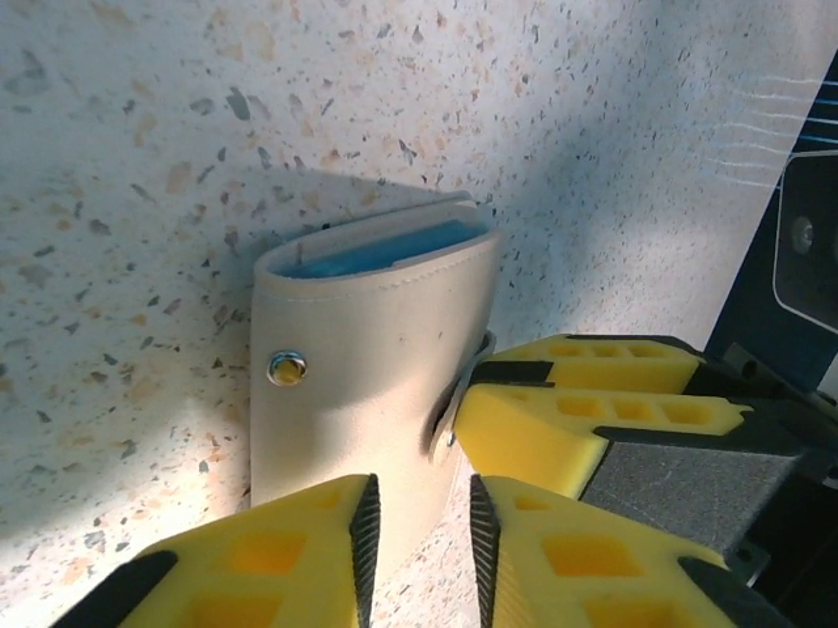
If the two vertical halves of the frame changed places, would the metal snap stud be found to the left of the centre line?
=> no
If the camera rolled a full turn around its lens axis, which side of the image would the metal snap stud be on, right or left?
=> left
